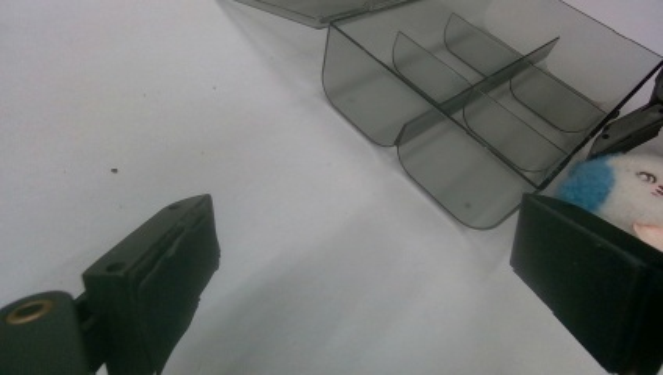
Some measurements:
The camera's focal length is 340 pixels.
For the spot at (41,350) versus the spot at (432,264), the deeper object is the spot at (432,264).
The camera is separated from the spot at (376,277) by 14.0 cm.
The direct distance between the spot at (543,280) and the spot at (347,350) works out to 7.3 cm.
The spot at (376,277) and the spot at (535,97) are 17.2 cm apart.
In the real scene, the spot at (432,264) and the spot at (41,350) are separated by 13.2 cm, point to point.
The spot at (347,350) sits 12.2 cm from the camera.
